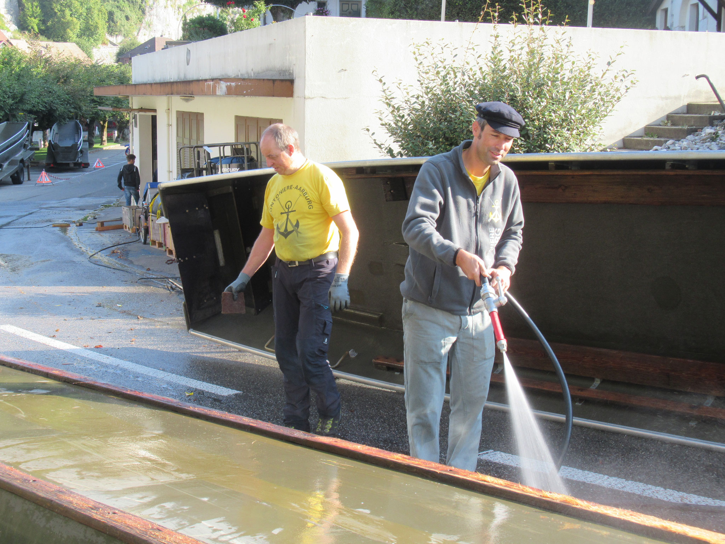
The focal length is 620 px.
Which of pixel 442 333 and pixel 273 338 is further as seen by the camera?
pixel 273 338

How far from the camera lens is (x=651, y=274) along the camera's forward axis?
4438 millimetres

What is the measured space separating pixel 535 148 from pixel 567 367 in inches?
119

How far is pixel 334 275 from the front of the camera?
154 inches

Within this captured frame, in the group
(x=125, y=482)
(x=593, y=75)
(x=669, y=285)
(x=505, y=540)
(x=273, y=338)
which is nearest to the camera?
(x=505, y=540)

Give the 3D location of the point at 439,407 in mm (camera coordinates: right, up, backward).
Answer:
(376, -659, -3039)

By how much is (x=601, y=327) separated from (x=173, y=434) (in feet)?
10.8

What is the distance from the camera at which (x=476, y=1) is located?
1862 cm

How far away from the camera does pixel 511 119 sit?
271cm

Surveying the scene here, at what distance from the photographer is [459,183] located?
2.89 metres

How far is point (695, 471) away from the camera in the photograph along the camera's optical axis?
3.68 metres

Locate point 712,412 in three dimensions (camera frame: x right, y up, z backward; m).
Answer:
(2.19, -0.88, -3.91)

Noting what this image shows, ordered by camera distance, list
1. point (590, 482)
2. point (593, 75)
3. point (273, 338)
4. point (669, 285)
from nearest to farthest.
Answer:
point (590, 482) → point (669, 285) → point (273, 338) → point (593, 75)

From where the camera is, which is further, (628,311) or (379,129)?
(379,129)

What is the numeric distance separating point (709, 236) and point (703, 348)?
0.82 m

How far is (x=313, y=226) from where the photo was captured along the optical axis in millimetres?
3865

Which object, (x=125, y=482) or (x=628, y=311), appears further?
(x=628, y=311)

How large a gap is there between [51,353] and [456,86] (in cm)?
520

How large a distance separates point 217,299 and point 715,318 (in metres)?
4.28

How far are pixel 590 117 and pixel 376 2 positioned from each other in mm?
20384

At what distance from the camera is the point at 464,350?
300 cm

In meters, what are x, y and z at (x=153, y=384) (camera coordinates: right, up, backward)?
(-1.76, -0.94, -5.24)

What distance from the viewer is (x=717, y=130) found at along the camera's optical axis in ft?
26.7
